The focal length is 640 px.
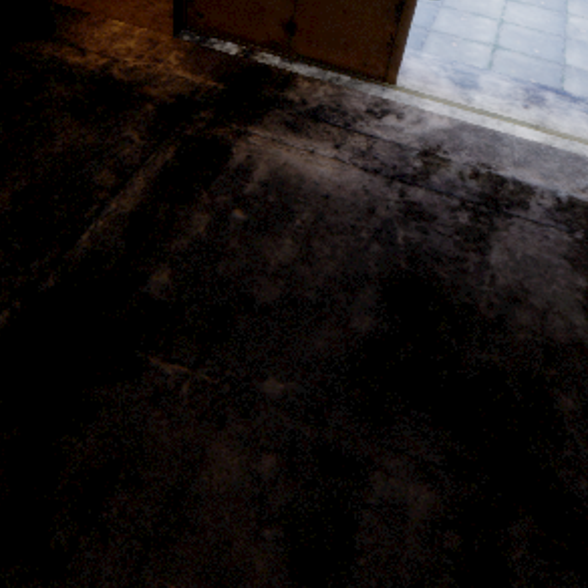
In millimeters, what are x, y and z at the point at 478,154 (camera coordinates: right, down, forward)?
(1922, -1502, 6612)

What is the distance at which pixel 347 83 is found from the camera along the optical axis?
23.7ft

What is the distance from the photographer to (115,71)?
6795mm

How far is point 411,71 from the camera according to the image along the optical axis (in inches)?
312

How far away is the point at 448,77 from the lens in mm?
8018

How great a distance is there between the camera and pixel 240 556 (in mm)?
3841

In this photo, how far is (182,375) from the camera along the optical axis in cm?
450

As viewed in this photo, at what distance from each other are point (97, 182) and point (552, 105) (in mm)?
5663

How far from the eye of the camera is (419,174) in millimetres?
6263

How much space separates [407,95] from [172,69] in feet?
8.97

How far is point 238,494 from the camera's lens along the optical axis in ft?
13.3

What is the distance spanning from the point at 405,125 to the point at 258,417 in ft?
12.6

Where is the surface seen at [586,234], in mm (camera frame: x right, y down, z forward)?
(2687, -598, 5983)

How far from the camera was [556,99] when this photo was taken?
320 inches

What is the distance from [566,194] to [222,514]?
14.8 feet

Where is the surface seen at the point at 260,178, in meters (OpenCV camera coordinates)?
(-0.31, -1.12, 5.92)

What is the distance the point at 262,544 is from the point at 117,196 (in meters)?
3.07
